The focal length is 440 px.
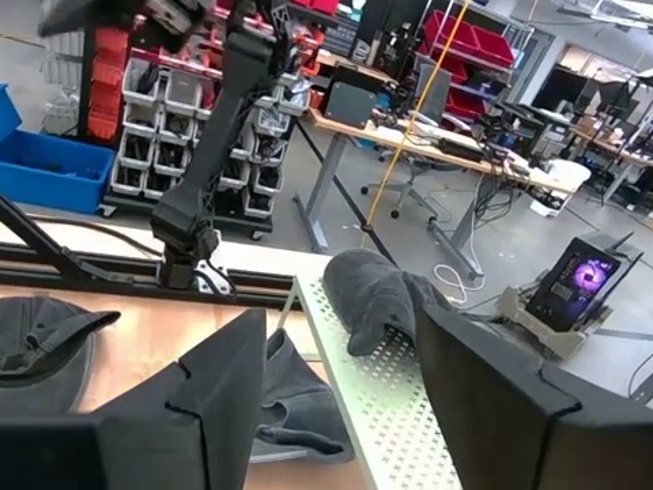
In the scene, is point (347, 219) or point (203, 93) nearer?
point (203, 93)

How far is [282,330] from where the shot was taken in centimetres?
60.1

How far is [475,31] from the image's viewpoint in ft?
16.184

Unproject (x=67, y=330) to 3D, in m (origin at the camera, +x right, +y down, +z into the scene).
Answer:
(-0.314, 0.103, 0.508)

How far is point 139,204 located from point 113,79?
0.667 metres

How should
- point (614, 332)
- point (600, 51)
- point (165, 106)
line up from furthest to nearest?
1. point (600, 51)
2. point (614, 332)
3. point (165, 106)

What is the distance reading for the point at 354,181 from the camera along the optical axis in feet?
12.592

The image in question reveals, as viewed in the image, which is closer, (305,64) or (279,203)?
(305,64)

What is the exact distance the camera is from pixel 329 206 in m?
3.229

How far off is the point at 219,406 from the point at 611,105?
20.568 ft

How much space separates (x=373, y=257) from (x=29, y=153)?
225.7 centimetres

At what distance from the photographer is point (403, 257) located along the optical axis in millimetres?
2950

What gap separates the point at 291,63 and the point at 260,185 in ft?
2.149

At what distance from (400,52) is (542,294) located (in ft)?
10.119

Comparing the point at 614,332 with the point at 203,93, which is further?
the point at 614,332

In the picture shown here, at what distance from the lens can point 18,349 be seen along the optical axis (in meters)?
0.502

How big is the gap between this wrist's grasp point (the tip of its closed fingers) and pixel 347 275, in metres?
0.459

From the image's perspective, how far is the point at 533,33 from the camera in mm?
5129

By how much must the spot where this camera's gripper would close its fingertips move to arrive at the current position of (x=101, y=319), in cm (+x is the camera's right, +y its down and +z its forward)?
(-28.4, 7.3, 41.8)

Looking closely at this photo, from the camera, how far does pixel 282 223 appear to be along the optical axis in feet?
9.068

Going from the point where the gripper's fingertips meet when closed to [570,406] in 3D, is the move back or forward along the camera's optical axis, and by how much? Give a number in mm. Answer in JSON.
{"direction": "back", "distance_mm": 48}

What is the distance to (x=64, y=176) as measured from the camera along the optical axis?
79.18 inches

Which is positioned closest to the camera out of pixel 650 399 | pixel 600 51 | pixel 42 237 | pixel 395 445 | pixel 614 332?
pixel 395 445

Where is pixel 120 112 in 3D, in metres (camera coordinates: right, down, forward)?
(-1.081, -0.695, 2.223)

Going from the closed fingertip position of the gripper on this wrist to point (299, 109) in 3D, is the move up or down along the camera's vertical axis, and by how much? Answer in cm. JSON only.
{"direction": "up", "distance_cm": 68.7}

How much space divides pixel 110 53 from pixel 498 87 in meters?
4.401

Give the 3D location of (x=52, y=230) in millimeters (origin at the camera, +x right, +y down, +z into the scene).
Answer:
(-453, -24, 691)
